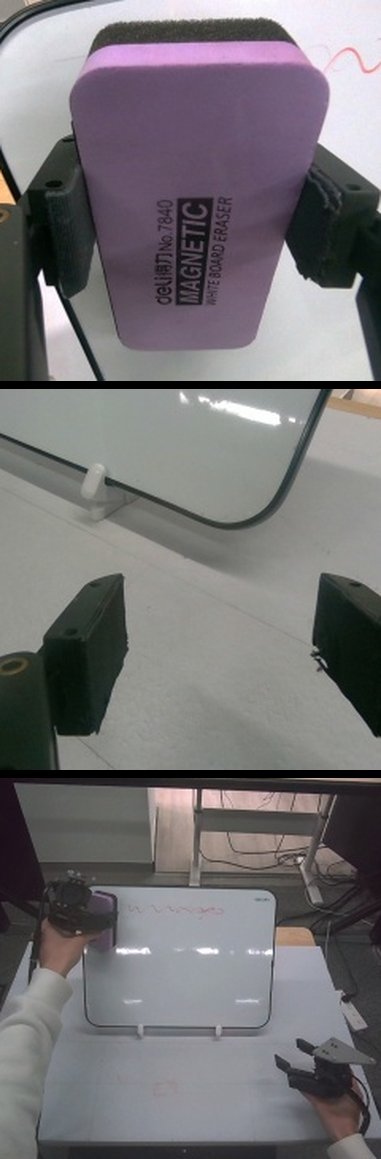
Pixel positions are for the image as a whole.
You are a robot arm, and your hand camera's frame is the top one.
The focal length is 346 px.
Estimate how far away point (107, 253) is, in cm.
10.5
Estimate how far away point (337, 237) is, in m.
0.08
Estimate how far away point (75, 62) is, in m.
0.13
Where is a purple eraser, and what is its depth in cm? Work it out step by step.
Position in the image: (197, 183)
Endpoints: (89, 198), (299, 193)
Apparent span = sqrt((299 - 89)^2 + (198 - 193)^2) = 210 px
Physical span ≈ 5.7 cm
Distance = focal length * physical span / apparent span = 346 * 5.7 / 210 = 9.4 cm
